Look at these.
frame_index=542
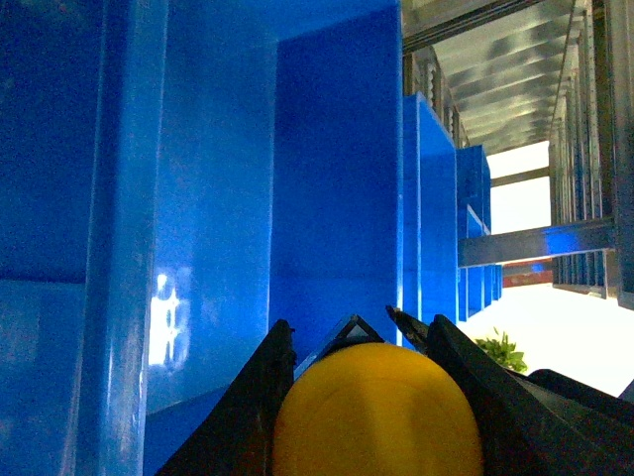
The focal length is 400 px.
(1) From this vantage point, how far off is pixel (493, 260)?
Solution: 84.6 centimeters
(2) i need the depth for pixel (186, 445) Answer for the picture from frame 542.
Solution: 6.1 centimeters
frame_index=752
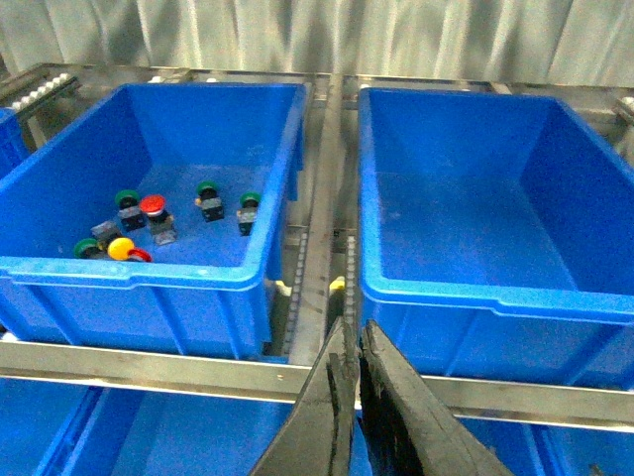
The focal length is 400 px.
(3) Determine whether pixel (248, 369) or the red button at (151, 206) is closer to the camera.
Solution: Pixel (248, 369)
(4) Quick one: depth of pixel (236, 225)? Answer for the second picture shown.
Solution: 67.8 centimeters
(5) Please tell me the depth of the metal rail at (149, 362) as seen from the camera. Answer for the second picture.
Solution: 45.6 centimeters
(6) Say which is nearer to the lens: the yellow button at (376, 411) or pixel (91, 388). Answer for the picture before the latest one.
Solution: The yellow button at (376, 411)
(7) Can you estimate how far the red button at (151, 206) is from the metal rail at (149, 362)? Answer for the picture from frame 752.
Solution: 28.8 centimeters
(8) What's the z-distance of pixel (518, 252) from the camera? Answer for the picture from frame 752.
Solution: 63.9 centimeters
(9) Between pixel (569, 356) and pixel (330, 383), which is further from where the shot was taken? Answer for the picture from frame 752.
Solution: Pixel (569, 356)
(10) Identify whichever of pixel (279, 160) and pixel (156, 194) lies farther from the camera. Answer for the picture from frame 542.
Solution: Pixel (279, 160)
